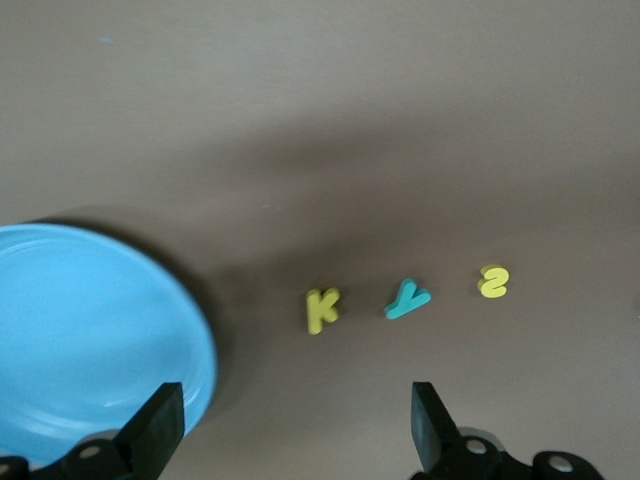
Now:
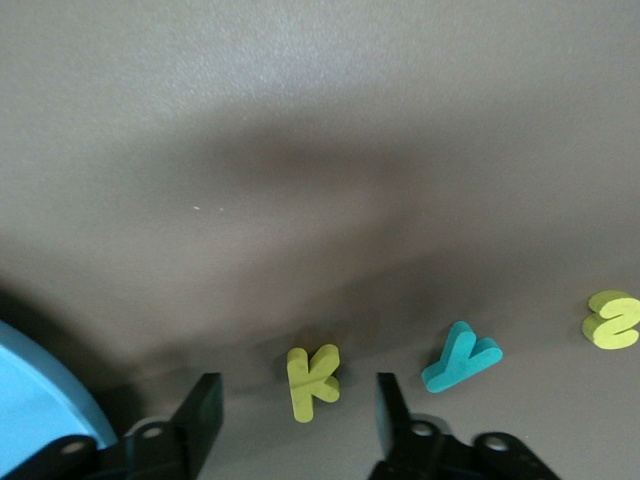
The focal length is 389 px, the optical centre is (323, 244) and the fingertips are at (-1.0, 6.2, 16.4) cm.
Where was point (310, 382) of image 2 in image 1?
[320, 309]
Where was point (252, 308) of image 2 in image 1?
[287, 259]
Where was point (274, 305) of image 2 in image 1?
[302, 262]
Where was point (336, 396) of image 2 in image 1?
[335, 318]
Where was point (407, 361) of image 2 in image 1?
[376, 300]
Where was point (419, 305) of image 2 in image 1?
[385, 267]
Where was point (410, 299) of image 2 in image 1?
[380, 263]
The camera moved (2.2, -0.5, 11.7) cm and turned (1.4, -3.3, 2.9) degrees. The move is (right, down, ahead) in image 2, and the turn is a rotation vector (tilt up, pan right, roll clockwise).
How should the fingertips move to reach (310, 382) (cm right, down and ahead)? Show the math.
Match in image 1: (320, 309)
Lens distortion: small
With the camera's turn undone = (320, 309) rotated by (-1.4, 3.3, -2.9) degrees = (346, 318)
Disparity in y = 318 - 382 = -64 px
Pixels from centre = 318 - 244 = 74 px
Depth = (focal length · move down - pixels from centre · move ahead) / disparity = (389 · (-0.5) - 74 · 11.7) / (-64) = (-194.5 - 865.8) / (-64) = -1060.3 / (-64) = 16.6 cm
Right of the camera = (x - centre x) · depth / focal length = (310 - 323) · 16.6 / 389 = -0.6 cm
Down from the camera = (y - centre y) · depth / focal length = (382 - 244) · 16.6 / 389 = 5.9 cm
Offset = (right, down, depth) - fingertips = (-0.6, 5.9, 16.6) - (-1.0, 6.2, 16.4) = (0.4, -0.3, 0.2) cm
Would the fingertips close on that exact spot? yes
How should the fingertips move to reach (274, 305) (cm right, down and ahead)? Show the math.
Match in image 1: (302, 262)
Lens distortion: small
With the camera's turn undone = (302, 262) rotated by (-1.4, 3.3, -2.9) degrees = (326, 272)
Disparity in x = 326 - 274 = 52 px
Pixels from centre = 326 - 323 = 3 px
Depth = (focal length · move right - pixels from centre · move ahead) / disparity = (389 · 2.2 - 3 · 11.7) / 52 = (855.8 - 35.1) / 52 = 820.7 / 52 = 15.8 cm
Right of the camera = (x - centre x) · depth / focal length = (274 - 323) · 15.8 / 389 = -2.0 cm
Down from the camera = (y - centre y) · depth / focal length = (305 - 244) · 15.8 / 389 = 2.5 cm
Offset = (right, down, depth) - fingertips = (-2.0, 2.5, 15.8) - (-1.0, 6.2, 16.4) = (-1.0, -3.7, -0.6) cm
Would the fingertips close on that exact spot? no
